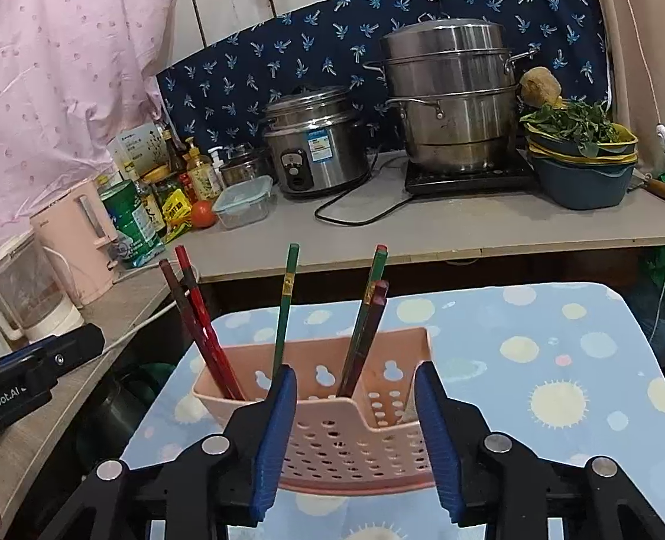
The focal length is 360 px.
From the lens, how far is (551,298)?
0.446 m

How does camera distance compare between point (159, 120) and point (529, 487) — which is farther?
point (159, 120)

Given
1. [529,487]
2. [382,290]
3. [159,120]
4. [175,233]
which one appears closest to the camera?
[529,487]

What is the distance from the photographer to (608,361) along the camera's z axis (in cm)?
32.4

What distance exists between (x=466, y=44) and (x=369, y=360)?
1.995 feet

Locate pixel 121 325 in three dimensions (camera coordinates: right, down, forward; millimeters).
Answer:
(-372, 94, 562)

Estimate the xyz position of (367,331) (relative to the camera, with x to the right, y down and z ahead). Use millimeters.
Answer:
(19, 34, 198)

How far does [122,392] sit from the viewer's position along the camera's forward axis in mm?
635

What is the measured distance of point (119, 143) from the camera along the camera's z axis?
986 mm

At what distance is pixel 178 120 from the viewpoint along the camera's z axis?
117.7cm

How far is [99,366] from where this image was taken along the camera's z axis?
477mm

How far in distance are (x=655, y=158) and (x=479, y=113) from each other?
23.65 inches

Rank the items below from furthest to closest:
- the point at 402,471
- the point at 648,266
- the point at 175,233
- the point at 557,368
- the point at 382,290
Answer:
1. the point at 175,233
2. the point at 648,266
3. the point at 557,368
4. the point at 402,471
5. the point at 382,290

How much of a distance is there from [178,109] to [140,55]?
0.262 m

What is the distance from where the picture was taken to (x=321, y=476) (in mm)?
290

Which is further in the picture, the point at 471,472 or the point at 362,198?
the point at 362,198

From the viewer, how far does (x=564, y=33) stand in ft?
2.215

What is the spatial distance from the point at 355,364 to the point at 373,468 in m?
0.126

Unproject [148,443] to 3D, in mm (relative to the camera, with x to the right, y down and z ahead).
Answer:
(-252, 230, 409)

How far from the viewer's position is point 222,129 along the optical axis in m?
1.187

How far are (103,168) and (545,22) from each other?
4.451 feet

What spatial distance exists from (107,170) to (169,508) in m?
1.193
